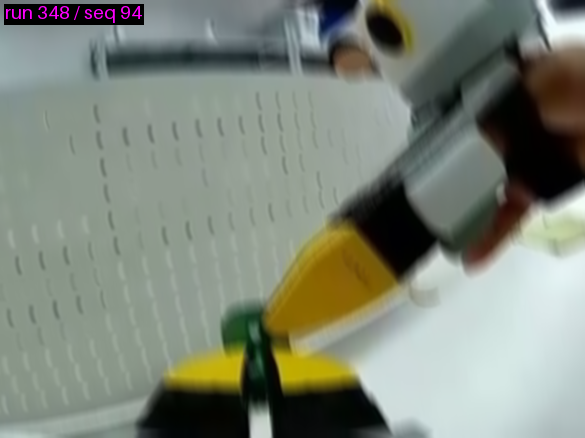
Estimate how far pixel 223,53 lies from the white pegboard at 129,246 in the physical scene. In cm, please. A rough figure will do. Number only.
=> 253
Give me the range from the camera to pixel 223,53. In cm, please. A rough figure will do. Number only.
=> 245
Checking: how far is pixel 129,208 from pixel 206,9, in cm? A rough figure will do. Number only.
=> 312
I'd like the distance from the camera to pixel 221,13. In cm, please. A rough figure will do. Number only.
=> 279
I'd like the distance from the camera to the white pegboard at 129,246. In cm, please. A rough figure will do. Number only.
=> 31
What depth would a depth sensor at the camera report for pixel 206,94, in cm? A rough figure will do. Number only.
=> 34
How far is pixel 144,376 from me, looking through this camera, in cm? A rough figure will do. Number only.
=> 34
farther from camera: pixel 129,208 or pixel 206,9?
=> pixel 206,9
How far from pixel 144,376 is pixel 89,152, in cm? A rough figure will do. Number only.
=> 25
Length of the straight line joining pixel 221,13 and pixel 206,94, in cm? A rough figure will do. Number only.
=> 307
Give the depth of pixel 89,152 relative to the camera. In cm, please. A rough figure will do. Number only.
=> 28
